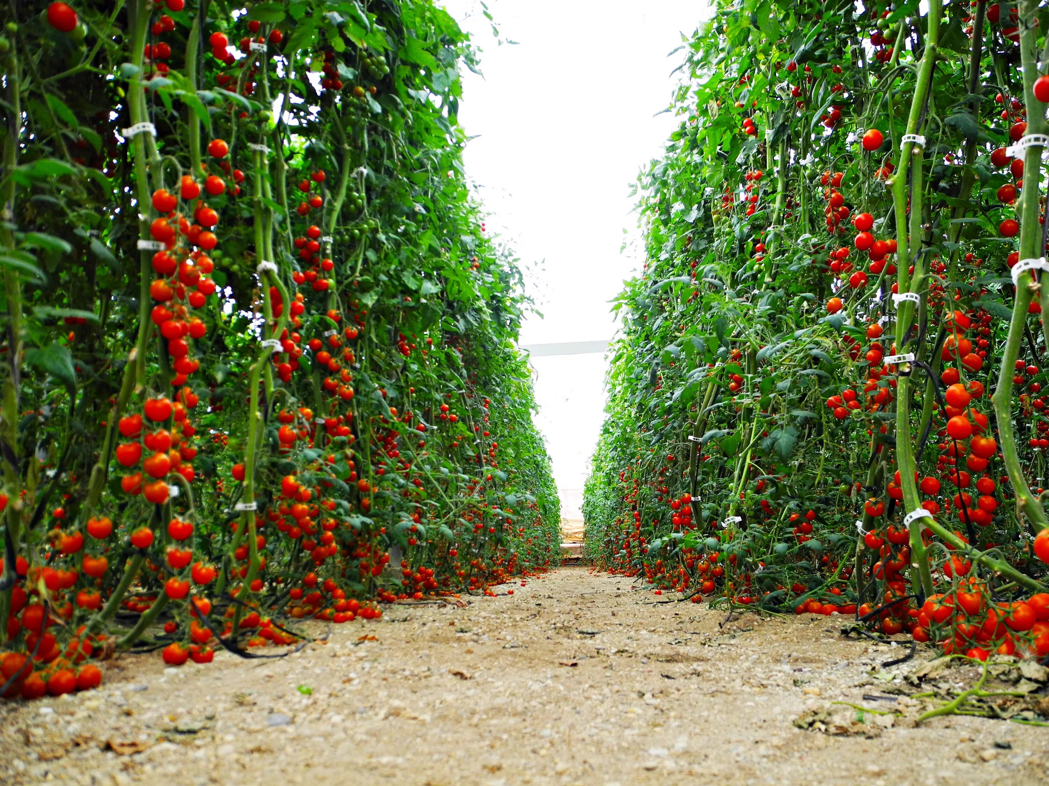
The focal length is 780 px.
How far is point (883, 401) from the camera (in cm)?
109.7
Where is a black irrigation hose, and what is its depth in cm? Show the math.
Pixel: (243, 652)
Edges: (197, 616), (298, 651)
Size in pixels = √((298 − 197)² + (651 − 616)²) = 107 px
Actual size ≈ 12.7 cm
Depth = focal length × actual size ÷ size in pixels = 780 × 12.7 ÷ 107 = 92.6 cm
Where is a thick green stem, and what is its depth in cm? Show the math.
Pixel: (116, 595)
Edges: (91, 633), (142, 554)
Size in pixels = √((142 − 91)² + (633 − 554)²) = 94 px
Actual size ≈ 10.2 cm
Depth = focal length × actual size ÷ size in pixels = 780 × 10.2 ÷ 94 = 84.6 cm
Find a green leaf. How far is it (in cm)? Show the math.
Pixel: (64, 313)
Edges: (33, 310), (98, 315)
Size in pixels = √((98 − 33)² + (315 − 310)²) = 65 px
Actual size ≈ 6.1 cm
Depth = focal length × actual size ÷ size in pixels = 780 × 6.1 ÷ 65 = 73.2 cm
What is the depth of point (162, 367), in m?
0.869
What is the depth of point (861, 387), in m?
1.173
